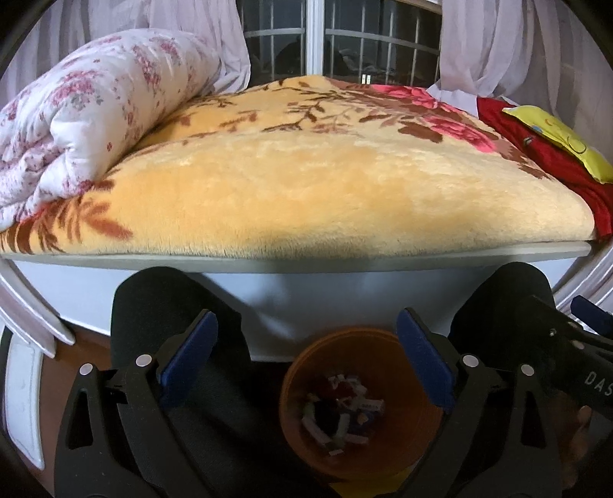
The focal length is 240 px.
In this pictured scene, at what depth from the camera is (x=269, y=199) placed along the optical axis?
0.18 meters

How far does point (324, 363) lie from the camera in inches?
17.10

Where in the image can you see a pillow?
[562, 135]

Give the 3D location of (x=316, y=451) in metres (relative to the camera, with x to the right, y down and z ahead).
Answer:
(0.016, 0.384, 0.322)

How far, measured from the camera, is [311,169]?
19.0cm

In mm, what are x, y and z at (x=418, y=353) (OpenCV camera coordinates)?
(45, 43, 83)

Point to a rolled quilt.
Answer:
(96, 115)

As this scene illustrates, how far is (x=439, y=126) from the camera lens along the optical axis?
408 millimetres

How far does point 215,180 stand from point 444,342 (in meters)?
0.19

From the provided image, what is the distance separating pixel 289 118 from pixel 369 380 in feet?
1.83

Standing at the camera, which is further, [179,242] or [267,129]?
[267,129]

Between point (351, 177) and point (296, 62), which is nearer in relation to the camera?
point (351, 177)

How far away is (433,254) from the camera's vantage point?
19.8 centimetres

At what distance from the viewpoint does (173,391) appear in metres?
0.06

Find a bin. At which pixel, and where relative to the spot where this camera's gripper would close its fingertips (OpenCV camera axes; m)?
[356, 406], offset (0.107, 0.314, 0.296)

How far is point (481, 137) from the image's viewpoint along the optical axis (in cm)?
41.3

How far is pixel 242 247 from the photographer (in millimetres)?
175

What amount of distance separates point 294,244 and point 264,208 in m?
0.04

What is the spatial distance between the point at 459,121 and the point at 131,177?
2.376 feet

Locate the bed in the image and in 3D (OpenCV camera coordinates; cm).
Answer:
(307,268), at (-0.1, 1.8, 20.9)
